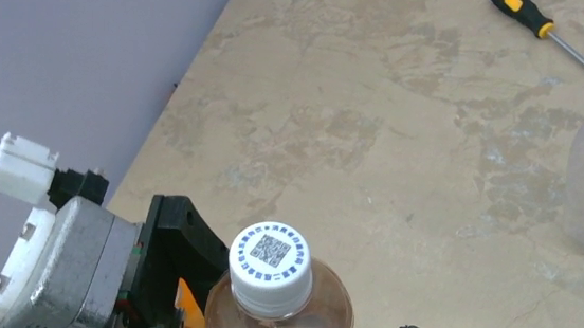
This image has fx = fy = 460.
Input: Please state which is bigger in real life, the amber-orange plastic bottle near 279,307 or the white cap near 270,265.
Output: The amber-orange plastic bottle
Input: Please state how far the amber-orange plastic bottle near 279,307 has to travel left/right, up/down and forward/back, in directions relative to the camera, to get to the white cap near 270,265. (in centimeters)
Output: Left: 0.3 cm, up: 1.6 cm and back: 0.8 cm
